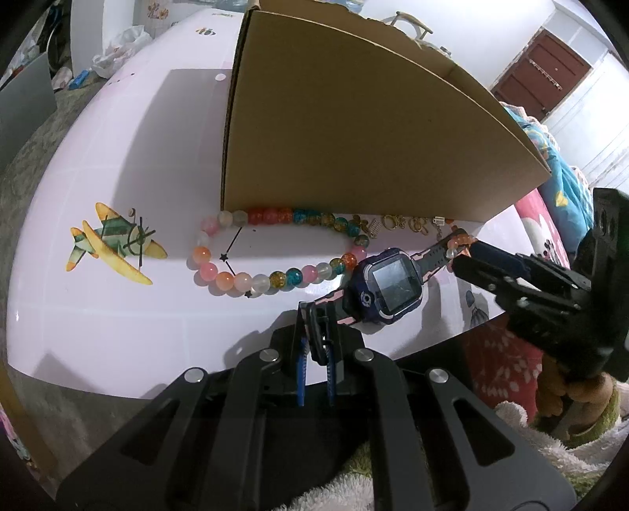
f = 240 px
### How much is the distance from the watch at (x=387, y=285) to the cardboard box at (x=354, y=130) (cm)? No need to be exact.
9 cm

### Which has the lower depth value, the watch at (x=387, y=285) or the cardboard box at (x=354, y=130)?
The cardboard box

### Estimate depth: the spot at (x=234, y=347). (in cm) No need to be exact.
11 cm

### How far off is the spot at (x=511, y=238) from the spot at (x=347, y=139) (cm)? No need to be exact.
30 cm

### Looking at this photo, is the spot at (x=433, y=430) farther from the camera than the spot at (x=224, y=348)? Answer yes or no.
No

